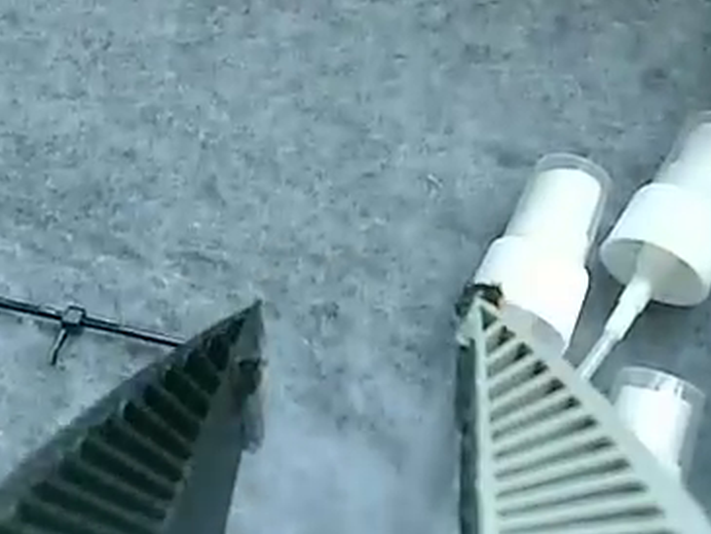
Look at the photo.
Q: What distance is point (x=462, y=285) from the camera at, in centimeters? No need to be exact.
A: 20
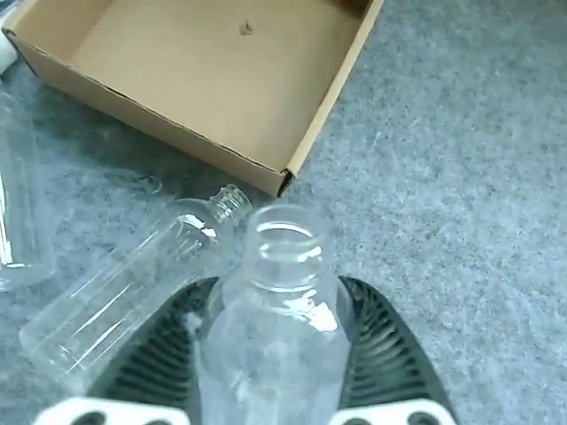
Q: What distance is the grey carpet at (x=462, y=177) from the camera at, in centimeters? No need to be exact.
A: 25
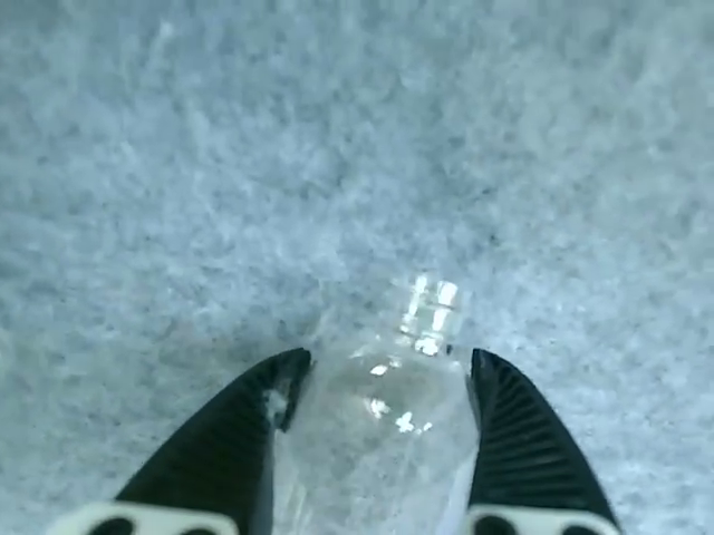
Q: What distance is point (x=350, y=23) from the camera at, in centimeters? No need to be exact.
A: 10
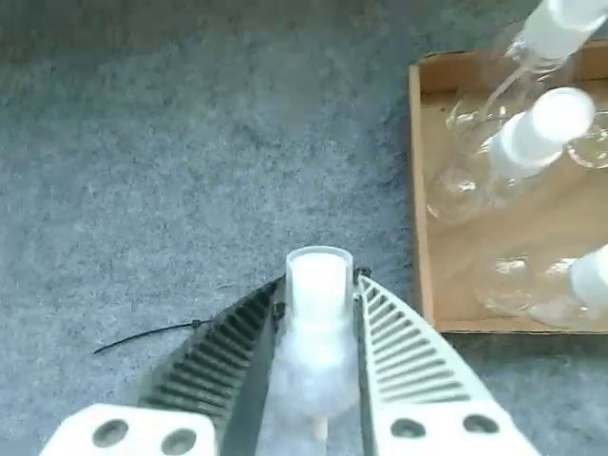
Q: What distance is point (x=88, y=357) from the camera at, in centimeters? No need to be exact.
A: 30
